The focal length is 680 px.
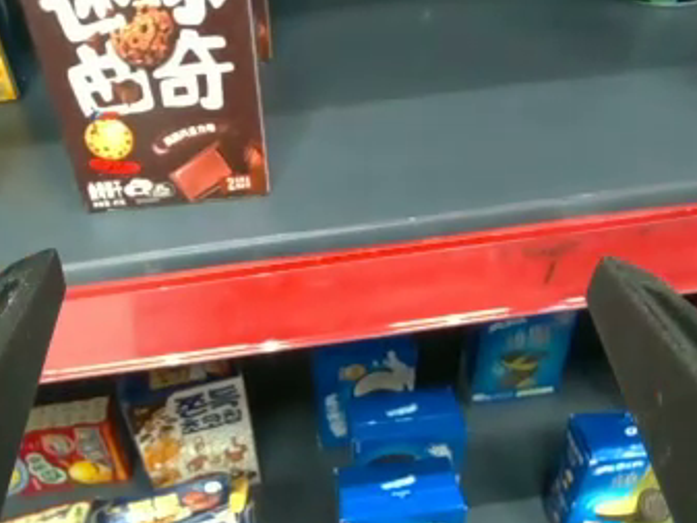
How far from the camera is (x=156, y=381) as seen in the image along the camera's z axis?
1.744 ft

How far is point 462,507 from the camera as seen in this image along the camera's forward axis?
1.654ft

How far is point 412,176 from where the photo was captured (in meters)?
0.339

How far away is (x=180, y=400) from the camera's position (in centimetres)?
54.5

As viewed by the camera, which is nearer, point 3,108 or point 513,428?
point 3,108

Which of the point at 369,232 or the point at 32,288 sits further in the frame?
the point at 369,232

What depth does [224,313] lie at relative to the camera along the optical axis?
0.292 m

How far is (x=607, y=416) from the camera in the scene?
0.576 metres

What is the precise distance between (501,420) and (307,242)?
18.98 inches

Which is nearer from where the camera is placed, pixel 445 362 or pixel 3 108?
pixel 3 108

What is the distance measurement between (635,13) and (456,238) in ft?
0.965

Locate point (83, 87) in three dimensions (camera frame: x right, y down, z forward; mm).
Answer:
(-109, -72, 277)

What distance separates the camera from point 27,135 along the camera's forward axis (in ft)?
1.238

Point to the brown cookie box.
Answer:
[154, 58]

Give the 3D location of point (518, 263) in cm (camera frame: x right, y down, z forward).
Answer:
(7.4, 0.2, 31.4)

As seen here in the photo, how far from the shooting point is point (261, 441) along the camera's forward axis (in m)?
0.685

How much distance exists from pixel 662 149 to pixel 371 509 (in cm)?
30.8

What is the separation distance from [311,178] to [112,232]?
0.324ft
